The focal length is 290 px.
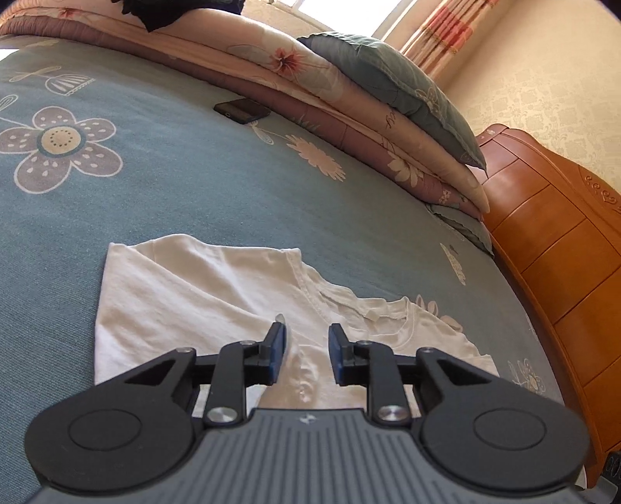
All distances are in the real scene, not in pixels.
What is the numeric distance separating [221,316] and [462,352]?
0.346m

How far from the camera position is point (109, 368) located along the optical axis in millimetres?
119

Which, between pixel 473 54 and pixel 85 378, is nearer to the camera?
pixel 85 378

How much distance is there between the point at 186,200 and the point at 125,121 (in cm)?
17.4

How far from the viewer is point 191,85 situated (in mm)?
513

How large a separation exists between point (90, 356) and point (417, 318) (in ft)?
1.200

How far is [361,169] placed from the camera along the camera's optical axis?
0.724 meters

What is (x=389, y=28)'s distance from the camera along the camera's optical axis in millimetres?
1678

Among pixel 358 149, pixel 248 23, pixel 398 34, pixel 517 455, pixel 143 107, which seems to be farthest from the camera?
pixel 398 34

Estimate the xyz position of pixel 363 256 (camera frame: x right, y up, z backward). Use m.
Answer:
(0.077, 0.008, -0.395)

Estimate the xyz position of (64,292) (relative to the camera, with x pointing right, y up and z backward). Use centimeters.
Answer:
(-15.6, -2.0, -13.6)

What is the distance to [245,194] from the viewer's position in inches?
12.96

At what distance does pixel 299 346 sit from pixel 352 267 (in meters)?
0.171

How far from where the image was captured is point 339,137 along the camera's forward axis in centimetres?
73.9

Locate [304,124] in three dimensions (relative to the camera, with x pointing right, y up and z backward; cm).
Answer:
(-0.7, 36.2, -70.1)

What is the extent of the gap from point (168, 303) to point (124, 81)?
1.526 feet

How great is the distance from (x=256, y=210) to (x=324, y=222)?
0.110m

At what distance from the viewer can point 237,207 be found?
0.993 feet

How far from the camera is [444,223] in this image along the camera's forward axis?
895mm

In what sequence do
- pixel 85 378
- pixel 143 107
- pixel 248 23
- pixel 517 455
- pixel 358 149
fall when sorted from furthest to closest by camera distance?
pixel 358 149 > pixel 248 23 > pixel 143 107 > pixel 85 378 > pixel 517 455

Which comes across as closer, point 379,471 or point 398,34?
point 379,471

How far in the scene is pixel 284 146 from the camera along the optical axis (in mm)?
514

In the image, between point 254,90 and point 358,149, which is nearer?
point 254,90
